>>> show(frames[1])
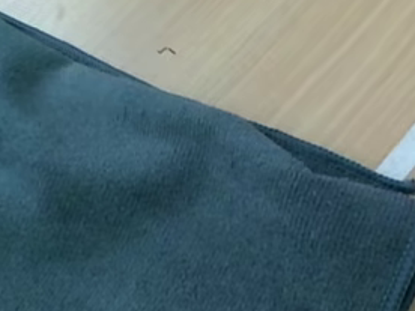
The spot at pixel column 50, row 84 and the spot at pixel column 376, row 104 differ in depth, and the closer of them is the spot at pixel column 376, row 104.
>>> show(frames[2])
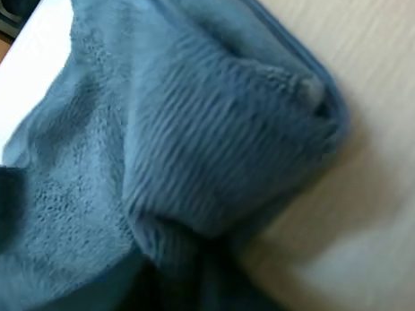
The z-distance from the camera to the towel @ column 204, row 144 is 10 cm.
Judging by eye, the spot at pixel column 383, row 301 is 9 cm from the camera.
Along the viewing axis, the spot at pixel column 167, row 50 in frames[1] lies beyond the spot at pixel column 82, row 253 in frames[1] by 4 cm.
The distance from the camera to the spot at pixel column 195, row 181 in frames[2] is 11 cm.
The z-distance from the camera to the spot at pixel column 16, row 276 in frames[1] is 26 cm.
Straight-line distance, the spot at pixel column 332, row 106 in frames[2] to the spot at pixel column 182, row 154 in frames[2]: 5 cm.
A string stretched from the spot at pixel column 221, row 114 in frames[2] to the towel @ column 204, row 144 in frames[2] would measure 1 cm.
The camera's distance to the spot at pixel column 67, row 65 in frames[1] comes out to 31 cm.
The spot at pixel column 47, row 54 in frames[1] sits 31 cm from the camera.
